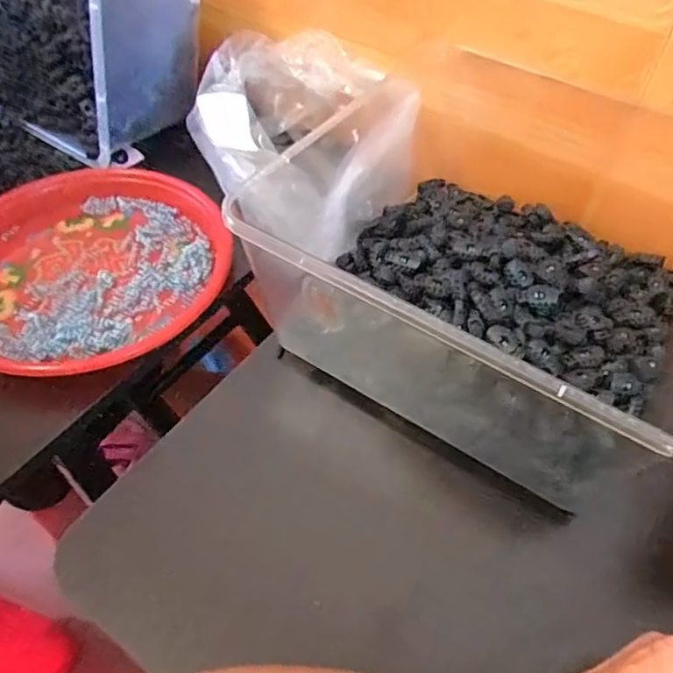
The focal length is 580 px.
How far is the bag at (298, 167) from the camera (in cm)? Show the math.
Opposite edges: (187, 129), (414, 129)
Physical span ~ 21.5 cm
Span in the image = 414 - 187 = 227 px
Distance = focal length * physical span / span in the image = 580 * 21.5 / 227 = 54.9 cm
